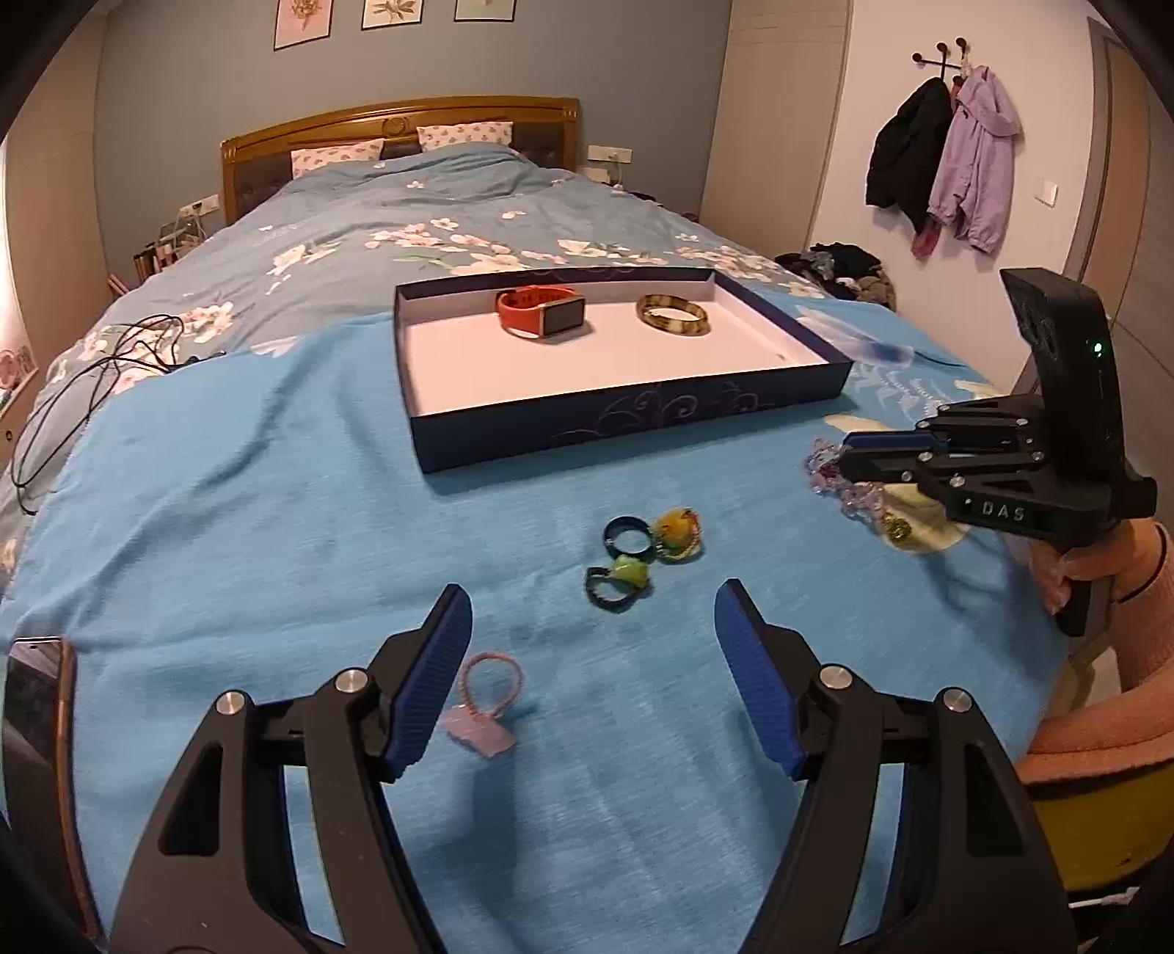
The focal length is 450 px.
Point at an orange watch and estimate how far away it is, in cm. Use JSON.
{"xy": [536, 310], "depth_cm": 29.5}
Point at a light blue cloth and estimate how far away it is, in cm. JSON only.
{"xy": [242, 521], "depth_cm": 16.4}
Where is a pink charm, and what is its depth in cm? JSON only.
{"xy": [475, 726], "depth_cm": 12.2}
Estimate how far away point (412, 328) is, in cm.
31.2
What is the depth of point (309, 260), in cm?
57.9
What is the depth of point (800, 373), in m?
0.266
